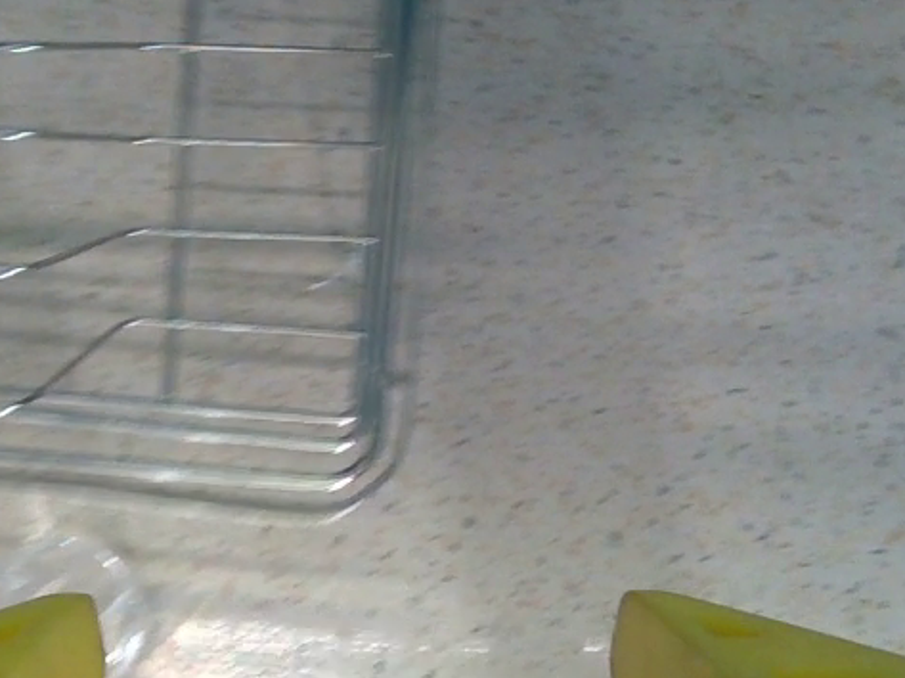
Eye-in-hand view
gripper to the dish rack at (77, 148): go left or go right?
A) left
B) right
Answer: A
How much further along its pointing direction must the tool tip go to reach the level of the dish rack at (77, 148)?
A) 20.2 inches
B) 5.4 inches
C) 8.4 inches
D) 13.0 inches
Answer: C
